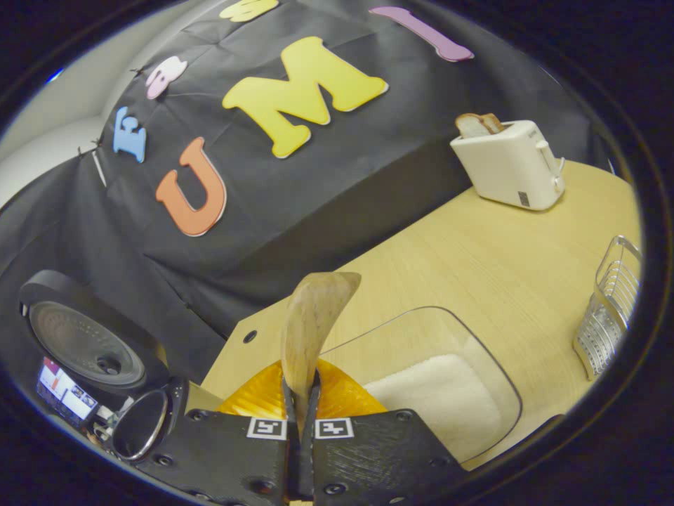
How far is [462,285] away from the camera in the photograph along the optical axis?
1.090ft

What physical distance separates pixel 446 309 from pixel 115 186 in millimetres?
1248

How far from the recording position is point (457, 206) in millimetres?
553

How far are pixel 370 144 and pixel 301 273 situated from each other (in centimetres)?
48.5

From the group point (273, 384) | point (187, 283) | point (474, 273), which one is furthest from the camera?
point (187, 283)

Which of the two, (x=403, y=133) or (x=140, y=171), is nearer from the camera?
(x=403, y=133)

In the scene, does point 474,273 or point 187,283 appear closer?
point 474,273

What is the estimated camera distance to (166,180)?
0.621 metres

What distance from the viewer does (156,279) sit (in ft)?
2.457

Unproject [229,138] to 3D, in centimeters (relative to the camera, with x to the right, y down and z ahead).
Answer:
(-28.8, -38.5, 54.0)

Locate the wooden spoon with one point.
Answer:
(312,323)

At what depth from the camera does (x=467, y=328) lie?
0.257 metres

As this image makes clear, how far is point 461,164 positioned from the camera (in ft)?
1.664

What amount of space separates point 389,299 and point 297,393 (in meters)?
0.349

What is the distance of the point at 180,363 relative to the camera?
0.742m

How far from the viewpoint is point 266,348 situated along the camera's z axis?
50.2 cm

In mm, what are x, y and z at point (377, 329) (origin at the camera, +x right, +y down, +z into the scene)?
(71, 141, 363)

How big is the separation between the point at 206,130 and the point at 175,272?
25.65 inches
